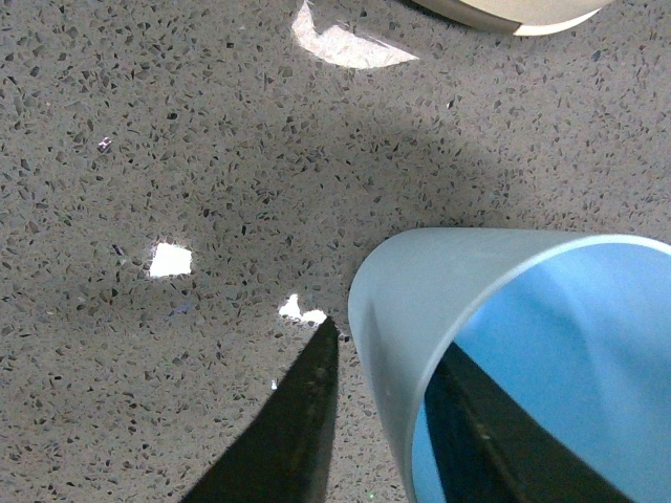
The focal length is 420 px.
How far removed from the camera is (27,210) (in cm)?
12.4

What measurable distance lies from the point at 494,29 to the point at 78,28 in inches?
4.91

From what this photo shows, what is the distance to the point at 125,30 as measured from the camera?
12.2 cm

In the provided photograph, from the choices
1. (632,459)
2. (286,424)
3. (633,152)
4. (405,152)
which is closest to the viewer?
(286,424)

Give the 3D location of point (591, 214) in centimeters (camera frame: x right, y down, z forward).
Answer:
(10.8, -1.8, 17.4)

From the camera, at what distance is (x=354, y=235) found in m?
0.150

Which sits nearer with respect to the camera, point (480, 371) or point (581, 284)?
point (480, 371)

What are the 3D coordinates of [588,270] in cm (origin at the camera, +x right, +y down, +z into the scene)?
(6.6, 0.3, 10.9)

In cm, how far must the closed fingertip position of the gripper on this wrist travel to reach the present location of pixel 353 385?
6.6

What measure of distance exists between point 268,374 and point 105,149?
0.302 feet

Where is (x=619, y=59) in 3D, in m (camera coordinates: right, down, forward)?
(0.112, -0.079, 0.164)

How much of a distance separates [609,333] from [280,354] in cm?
10.3

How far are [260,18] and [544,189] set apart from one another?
0.123 meters

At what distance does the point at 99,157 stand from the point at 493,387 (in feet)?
0.409

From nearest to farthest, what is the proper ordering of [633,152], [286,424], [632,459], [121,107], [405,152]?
[286,424] → [632,459] → [121,107] → [405,152] → [633,152]

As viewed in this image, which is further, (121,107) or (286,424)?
(121,107)

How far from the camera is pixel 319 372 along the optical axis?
0.258 ft

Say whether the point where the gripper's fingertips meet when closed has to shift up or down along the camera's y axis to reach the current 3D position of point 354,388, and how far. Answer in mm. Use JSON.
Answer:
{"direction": "down", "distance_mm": 29}

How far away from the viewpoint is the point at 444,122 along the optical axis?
0.151 meters

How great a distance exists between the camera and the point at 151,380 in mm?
142

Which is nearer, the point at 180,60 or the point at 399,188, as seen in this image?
the point at 180,60

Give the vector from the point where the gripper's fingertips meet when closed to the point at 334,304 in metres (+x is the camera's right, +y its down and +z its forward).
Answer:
(-0.009, -0.004, 0.051)

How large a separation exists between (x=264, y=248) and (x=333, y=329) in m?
0.057

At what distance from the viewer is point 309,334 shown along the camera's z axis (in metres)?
0.153

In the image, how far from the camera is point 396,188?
0.151m

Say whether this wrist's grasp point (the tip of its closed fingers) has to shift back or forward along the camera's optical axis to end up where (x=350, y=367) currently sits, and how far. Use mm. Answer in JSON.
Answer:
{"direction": "forward", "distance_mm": 58}

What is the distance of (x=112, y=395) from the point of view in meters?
0.140
